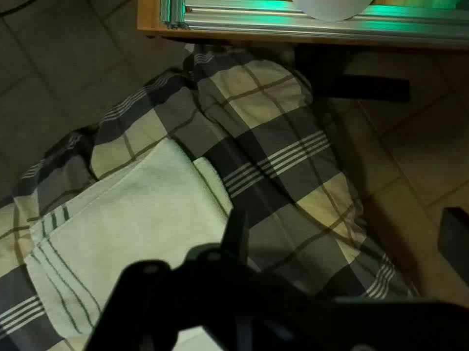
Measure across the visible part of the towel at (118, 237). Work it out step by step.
Actual span ≈ 39.0 cm
Endpoints: (38, 294), (214, 170)
Span in the image = √((214 - 38)² + (294 - 170)²) = 215 px
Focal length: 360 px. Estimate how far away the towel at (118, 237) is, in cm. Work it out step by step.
Distance from the camera = focal length · actual span / span in the image = 360 · 39.0 / 215 = 65.3 cm
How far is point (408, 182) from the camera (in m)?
1.361
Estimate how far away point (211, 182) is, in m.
0.618
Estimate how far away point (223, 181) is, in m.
0.631
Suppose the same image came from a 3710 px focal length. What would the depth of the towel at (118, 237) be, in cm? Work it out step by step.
Distance from the camera = focal length · actual span / span in the image = 3710 · 39.0 / 215 = 673.0 cm
